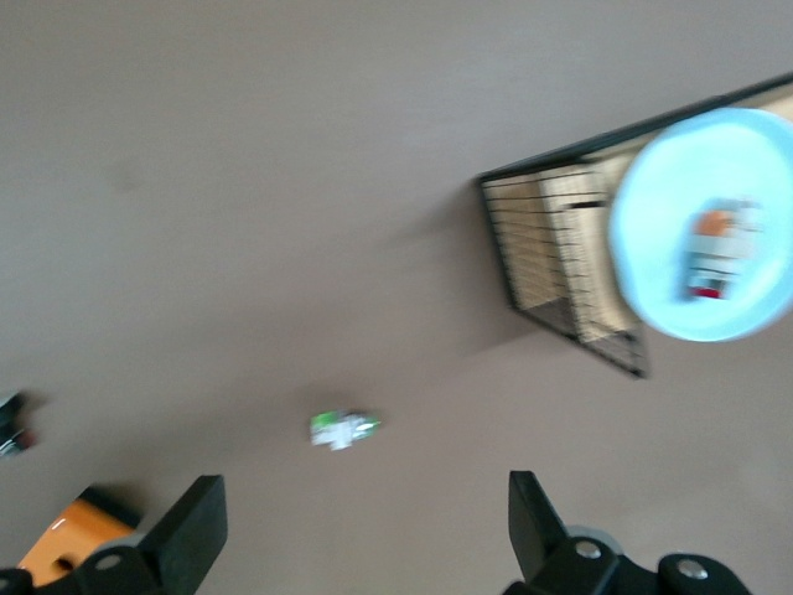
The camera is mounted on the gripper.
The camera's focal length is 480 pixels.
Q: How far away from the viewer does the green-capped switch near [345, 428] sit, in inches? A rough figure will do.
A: Depth: 21 inches.
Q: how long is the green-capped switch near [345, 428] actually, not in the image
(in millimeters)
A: 72 millimeters.
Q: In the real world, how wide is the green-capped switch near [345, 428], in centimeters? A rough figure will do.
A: Maybe 4 centimeters.
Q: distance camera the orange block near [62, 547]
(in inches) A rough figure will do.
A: Looks like 19 inches.
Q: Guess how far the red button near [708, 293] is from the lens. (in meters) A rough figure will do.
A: Roughly 0.39 meters from the viewpoint.
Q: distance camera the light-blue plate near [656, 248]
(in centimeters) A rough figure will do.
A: Close to 39 centimeters.
